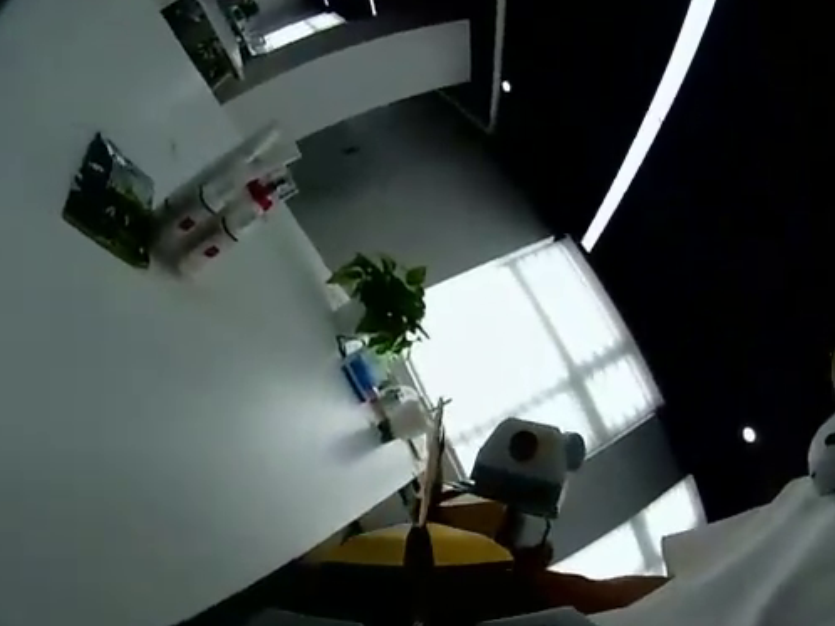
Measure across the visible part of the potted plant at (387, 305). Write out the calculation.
True size ≈ 27.7 cm
Opposite edges: (346, 305), (423, 305)
Size in pixels = 423 - 346 = 77 px
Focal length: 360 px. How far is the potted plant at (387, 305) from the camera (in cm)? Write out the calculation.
Distance = focal length * true size / size in pixels = 360 * 27.7 / 77 = 129.5 cm
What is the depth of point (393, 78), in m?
2.148
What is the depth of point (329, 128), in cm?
303.0
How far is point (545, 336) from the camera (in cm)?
261.2
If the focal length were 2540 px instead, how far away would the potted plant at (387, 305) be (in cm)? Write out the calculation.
Distance = focal length * true size / size in pixels = 2540 * 27.7 / 77 = 913.7 cm
